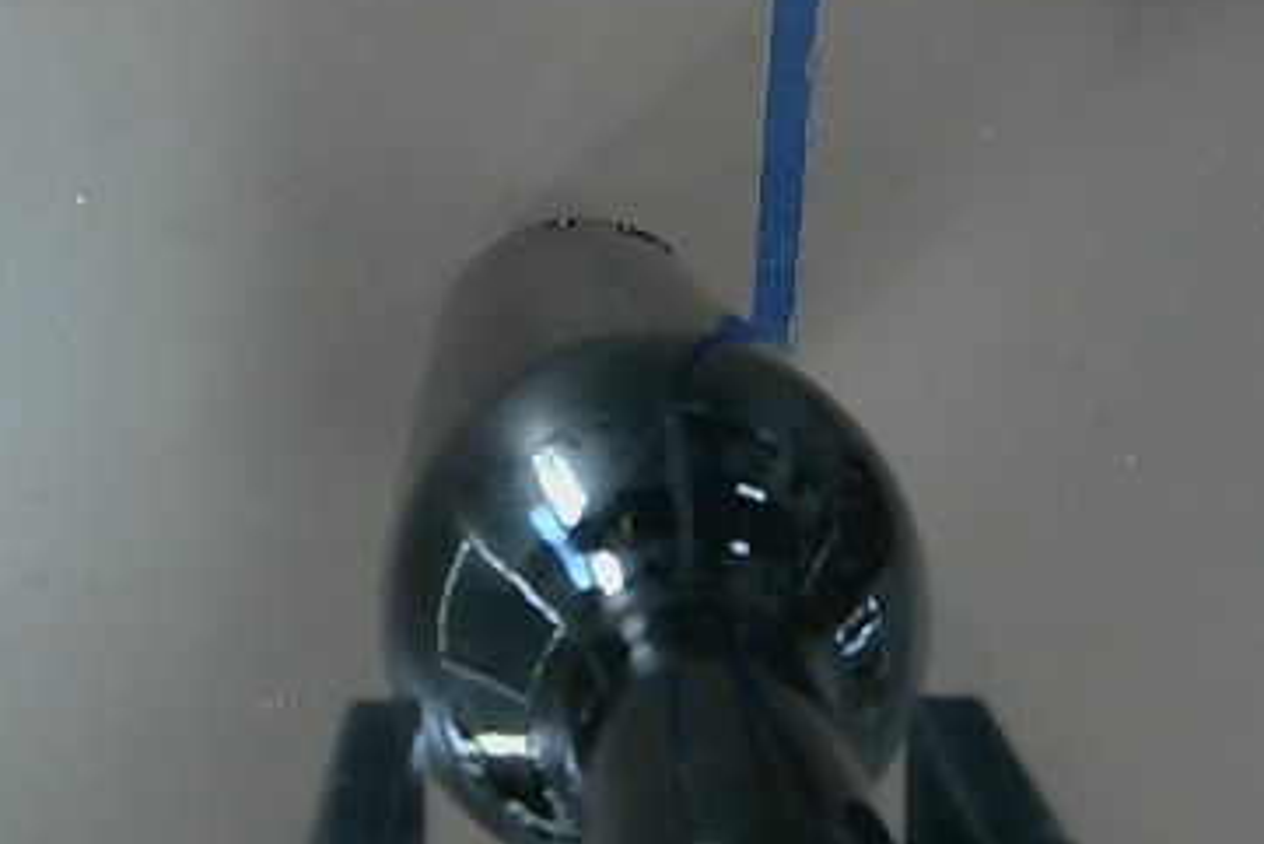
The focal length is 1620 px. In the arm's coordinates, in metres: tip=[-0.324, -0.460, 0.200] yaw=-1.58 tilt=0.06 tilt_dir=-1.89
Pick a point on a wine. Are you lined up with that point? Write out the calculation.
Wine: at (656, 555)
Going straight down, the gripper lands at: (540, 354)
Error right in the image ≈ 0.004 m
Error up in the image ≈ 0.013 m (measured in the arm's xy plane; from this camera angle, the point appears below the landing spot)
Image right, in the arm's axes = (cos(yaw), sin(yaw)) = (cos(-1.58), sin(-1.58)) = (-0.009, -1.000)
Image up, in the arm's axes = (-sin(yaw), cos(yaw)) = (1.000, -0.009)
Move = error right × image right + error up × image up = 0.004 × (-0.009, -1.000) + 0.013 × (1.000, -0.009) = (0.013, -0.004) m
Goal = tip + move = (-0.324, -0.460) + (0.013, -0.004) = (-0.311, -0.464) m
Length of the move = √(0.013² + (-0.004)²) = 0.014 m
Lined up (within 0.02 m)? 0.014 < 0.02, so yes
